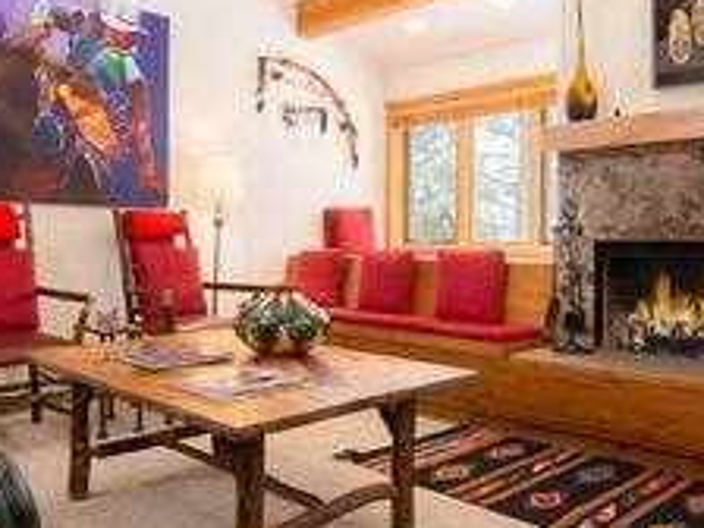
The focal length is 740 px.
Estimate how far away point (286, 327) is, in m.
2.445
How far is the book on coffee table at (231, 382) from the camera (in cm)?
204.7
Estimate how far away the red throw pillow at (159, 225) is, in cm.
412.1
